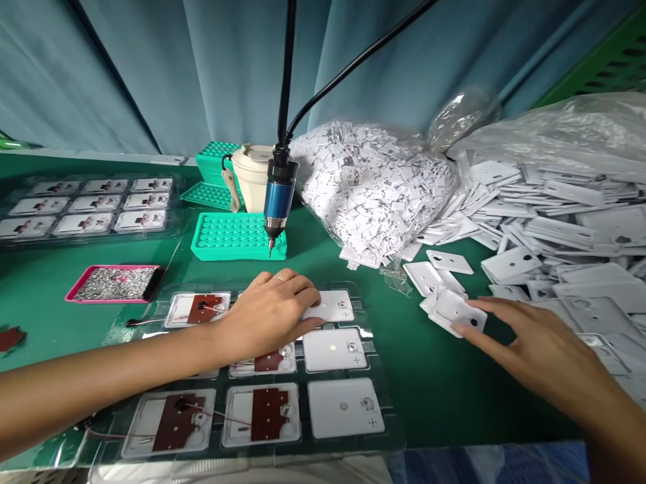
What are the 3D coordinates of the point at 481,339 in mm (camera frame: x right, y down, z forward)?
(172, 142, 256)

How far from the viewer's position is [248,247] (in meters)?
0.296

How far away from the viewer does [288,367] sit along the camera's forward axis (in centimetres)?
22.8

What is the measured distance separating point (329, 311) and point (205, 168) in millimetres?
425

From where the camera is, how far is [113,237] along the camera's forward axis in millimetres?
293

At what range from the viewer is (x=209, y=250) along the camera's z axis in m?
0.280

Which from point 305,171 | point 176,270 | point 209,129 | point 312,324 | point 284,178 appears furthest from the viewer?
point 209,129

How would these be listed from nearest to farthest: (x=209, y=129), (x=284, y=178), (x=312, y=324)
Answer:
(x=284, y=178)
(x=312, y=324)
(x=209, y=129)

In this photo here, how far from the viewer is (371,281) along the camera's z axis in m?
0.346

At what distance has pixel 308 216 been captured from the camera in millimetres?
431

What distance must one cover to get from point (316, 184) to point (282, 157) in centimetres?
17.4

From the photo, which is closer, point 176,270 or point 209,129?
point 176,270

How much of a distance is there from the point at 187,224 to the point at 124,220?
9.3cm

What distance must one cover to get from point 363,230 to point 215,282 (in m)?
0.254

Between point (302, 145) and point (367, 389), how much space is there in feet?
1.568

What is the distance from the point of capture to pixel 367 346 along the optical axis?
0.266 metres

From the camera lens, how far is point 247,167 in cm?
28.7

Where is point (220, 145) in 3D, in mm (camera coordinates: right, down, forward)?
(-211, -264, 416)

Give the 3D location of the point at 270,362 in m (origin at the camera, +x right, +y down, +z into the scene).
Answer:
(-0.057, 0.176, 0.226)

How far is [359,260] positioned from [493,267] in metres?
0.219

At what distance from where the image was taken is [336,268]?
1.171 ft

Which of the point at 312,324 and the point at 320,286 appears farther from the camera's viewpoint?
the point at 320,286

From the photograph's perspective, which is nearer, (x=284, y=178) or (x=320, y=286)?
(x=284, y=178)
